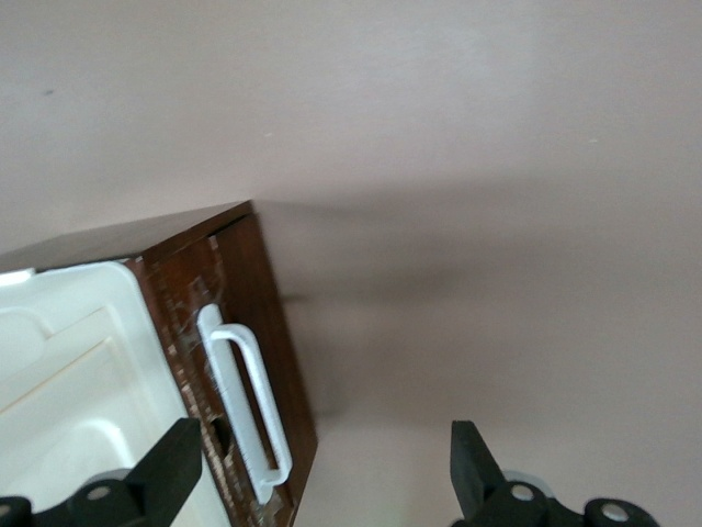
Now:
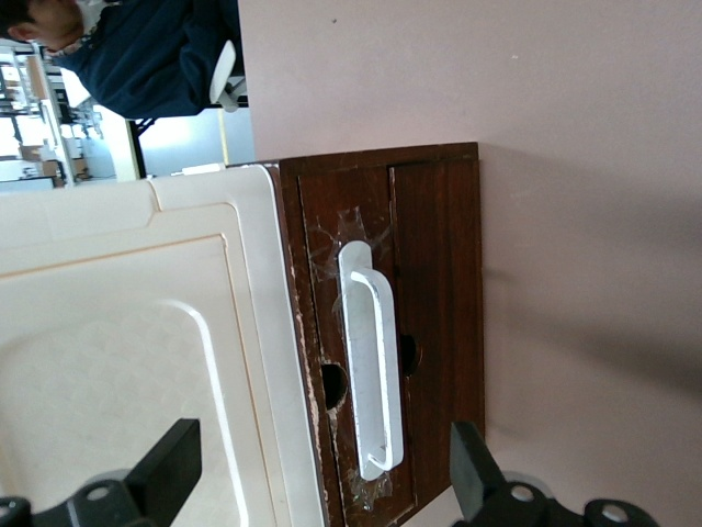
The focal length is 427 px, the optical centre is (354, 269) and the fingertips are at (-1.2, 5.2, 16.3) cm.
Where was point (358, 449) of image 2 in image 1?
[252, 481]
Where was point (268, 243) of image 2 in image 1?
[143, 332]
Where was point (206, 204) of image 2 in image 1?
[87, 315]
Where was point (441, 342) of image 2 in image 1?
[274, 365]
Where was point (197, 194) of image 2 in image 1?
[76, 308]
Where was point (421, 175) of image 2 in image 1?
[229, 236]
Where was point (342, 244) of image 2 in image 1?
[198, 311]
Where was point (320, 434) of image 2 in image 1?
[227, 482]
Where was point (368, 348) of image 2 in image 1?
[239, 390]
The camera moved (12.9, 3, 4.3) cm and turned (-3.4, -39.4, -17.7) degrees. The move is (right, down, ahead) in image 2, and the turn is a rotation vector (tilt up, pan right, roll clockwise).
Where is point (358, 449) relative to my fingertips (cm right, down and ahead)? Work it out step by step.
Match in image 1: (252, 481)
Lens distortion: small
With the camera's turn undone = (252, 481) rotated by (3.4, 39.4, 17.7) degrees = (495, 461)
Parallax in x = 495 − 358 = 137 px
Pixels from centre = 495 − 354 = 141 px
Depth = (focal length × move right − pixels from centre × move ahead) / parallax = (427 × 12.9 − 141 × 4.3) / 137 = (5508.3 − 606.3) / 137 = 4902 / 137 = 35.8 cm
Right of the camera = (x − centre x) × depth / focal length = (358 − 354) × 35.8 / 427 = 0.3 cm
Down from the camera = (y − centre y) × depth / focal length = (449 − 269) × 35.8 / 427 = 15.1 cm
From the fingertips = (right, down, depth) − fingertips = (0.3, 15.1, 35.8) − (-1.2, 5.2, 16.3) = (1.5, 9.9, 19.5) cm
Between the fingers? no
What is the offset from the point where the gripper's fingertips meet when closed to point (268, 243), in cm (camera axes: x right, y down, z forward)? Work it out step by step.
Match in image 1: (143, 332)
Lens distortion: small
With the camera's turn undone = (143, 332) rotated by (3.4, 39.4, 17.7) degrees = (445, 284)
Parallax in x = 445 − 268 = 177 px
Pixels from centre = 445 − 354 = 91 px
Depth = (focal length × move right − pixels from centre × move ahead) / parallax = (427 × 12.9 − 91 × 4.3) / 177 = (5508.3 − 391.3) / 177 = 5117 / 177 = 28.9 cm
Right of the camera = (x − centre x) × depth / focal length = (268 − 354) × 28.9 / 427 = -5.8 cm
Down from the camera = (y − centre y) × depth / focal length = (243 − 269) × 28.9 / 427 = -1.8 cm
From the fingertips = (right, down, depth) − fingertips = (-5.8, -1.8, 28.9) − (-1.2, 5.2, 16.3) = (-4.6, -7.0, 12.6) cm
Between the fingers? no
